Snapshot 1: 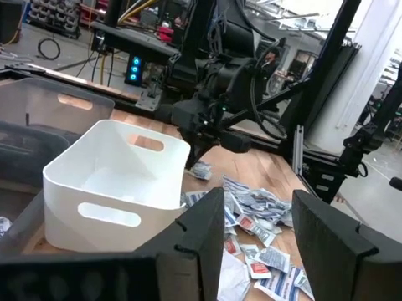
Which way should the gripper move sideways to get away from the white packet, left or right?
Left.

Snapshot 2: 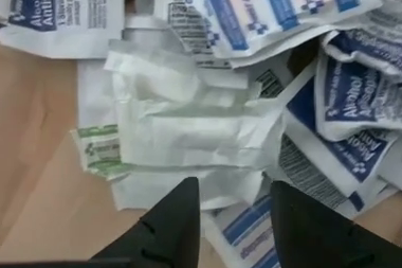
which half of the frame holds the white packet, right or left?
Left.

